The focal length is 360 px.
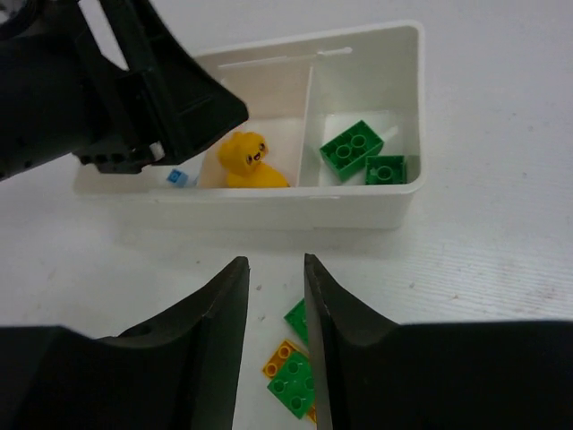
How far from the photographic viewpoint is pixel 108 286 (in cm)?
36.4

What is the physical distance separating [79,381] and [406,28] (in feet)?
0.958

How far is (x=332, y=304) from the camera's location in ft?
0.298

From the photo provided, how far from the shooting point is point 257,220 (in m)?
0.310

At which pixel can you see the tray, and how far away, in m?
[269, 210], 0.277 m

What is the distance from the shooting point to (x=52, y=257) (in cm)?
40.2

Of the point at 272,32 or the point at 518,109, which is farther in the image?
the point at 272,32

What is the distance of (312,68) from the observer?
0.989ft

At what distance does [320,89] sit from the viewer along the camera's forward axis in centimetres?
32.7

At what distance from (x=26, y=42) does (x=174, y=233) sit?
0.227m

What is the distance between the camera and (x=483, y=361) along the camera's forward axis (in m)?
0.032

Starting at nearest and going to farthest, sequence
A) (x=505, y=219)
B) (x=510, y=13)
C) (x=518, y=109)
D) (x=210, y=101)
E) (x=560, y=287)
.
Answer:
(x=210, y=101) → (x=560, y=287) → (x=505, y=219) → (x=518, y=109) → (x=510, y=13)

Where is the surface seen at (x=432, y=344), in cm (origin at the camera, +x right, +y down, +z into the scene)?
(1.3, 1.2, 3.3)

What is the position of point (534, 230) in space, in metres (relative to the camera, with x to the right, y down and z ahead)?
(0.189, 0.010, 0.269)

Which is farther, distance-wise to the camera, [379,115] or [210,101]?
[379,115]

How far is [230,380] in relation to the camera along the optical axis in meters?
0.099

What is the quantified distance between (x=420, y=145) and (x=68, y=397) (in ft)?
0.724

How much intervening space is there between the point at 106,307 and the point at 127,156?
0.230 m
